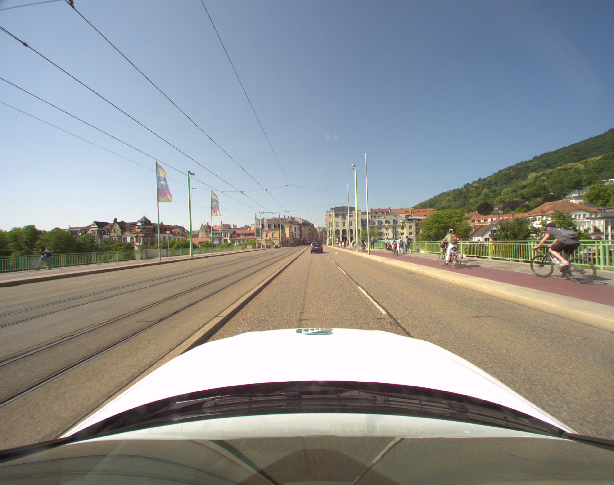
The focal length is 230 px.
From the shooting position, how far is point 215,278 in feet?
31.7

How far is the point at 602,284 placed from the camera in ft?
19.2

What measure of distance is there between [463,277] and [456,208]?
214 ft

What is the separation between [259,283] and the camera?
8002 millimetres

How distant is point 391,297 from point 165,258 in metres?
29.1

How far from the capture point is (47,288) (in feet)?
31.5

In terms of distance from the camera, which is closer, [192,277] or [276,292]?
[276,292]

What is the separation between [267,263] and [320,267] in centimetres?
498

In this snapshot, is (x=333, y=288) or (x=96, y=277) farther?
(x=96, y=277)

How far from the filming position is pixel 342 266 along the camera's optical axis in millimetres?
14365

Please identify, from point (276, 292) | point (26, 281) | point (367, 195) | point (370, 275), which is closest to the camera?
point (276, 292)

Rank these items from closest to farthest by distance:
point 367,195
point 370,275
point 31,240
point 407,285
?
1. point 407,285
2. point 370,275
3. point 367,195
4. point 31,240

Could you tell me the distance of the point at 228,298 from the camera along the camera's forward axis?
5.97m

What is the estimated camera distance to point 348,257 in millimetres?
22961

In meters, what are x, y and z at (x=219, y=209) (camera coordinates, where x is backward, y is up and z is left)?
(-35.17, 4.72, 14.11)

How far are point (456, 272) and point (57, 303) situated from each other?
12868 mm

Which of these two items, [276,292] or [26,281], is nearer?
[276,292]

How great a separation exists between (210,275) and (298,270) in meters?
4.31

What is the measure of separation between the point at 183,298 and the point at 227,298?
4.31 feet

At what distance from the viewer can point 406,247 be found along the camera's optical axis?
853 inches

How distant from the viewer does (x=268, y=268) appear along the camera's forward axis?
12768 mm

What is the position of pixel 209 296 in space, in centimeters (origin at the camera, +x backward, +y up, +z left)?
(-632, -151, 279)

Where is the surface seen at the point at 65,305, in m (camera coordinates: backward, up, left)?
(-5.90, -1.64, 6.32)
